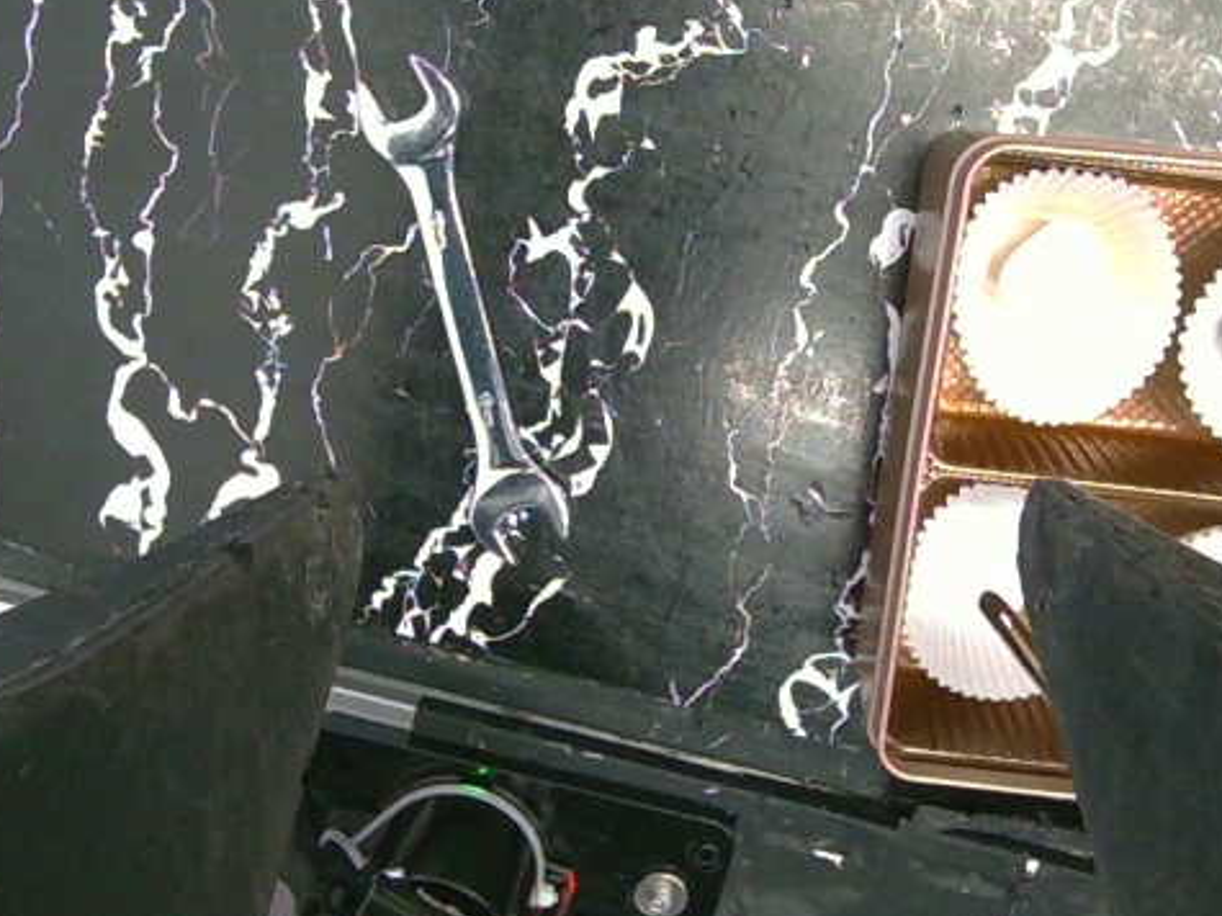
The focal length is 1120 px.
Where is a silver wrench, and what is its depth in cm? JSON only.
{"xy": [515, 487], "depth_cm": 39.1}
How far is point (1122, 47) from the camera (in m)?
0.348
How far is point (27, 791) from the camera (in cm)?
7.6
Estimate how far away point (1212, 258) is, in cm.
33.7
